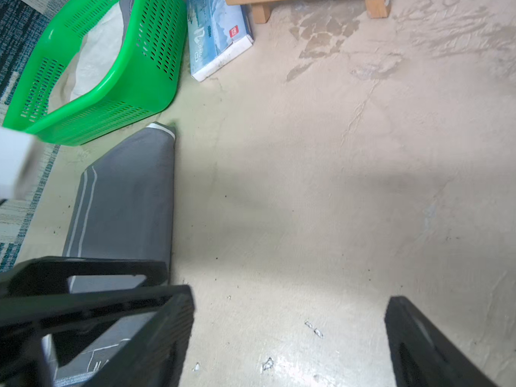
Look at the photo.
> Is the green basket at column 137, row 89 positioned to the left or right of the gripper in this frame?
left
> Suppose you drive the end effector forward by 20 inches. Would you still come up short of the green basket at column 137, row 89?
no
